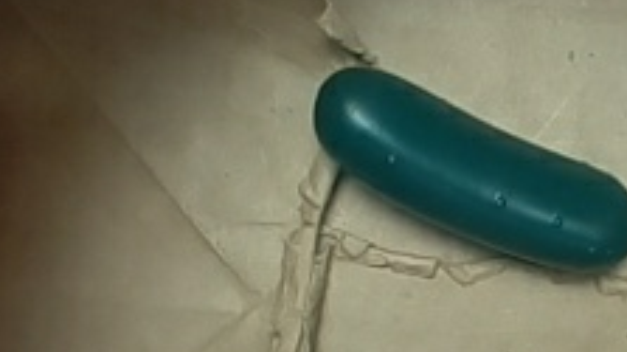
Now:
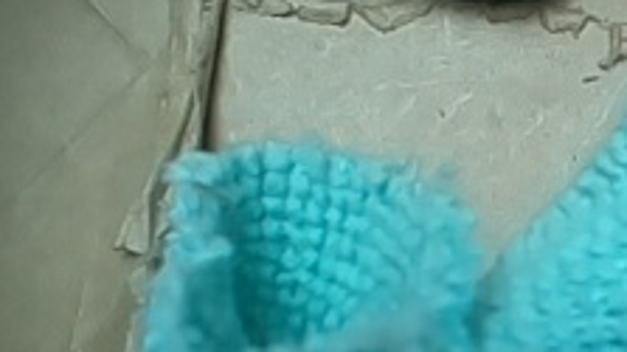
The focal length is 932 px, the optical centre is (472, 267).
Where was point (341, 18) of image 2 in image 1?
[429, 272]
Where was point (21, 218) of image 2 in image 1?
out of view
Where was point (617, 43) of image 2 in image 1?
out of view
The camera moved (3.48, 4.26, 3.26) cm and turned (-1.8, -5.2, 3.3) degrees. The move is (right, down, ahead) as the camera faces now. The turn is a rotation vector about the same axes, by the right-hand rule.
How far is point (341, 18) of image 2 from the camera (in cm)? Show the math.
Same point in image 1: (429, 272)
Lens distortion: small
Corrected for the turn = (429, 272) rotated by (1.8, 5.2, -3.3) degrees = (513, 243)
Shift in y = 243 - 18 = 225 px
Pixels from centre = 243 - 267 = -24 px
Depth = (focal length * move down - pixels from centre * move ahead) / shift = (932 * 4.26 - (-24) * 3.26) / 225 = (3970.32 - (-78.24)) / 225 = 4048.56 / 225 = 18.0 cm
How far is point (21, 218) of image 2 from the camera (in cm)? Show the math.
Same point in image 1: out of view, so can't triangulate
Depth by eye ≈ 18.0 cm
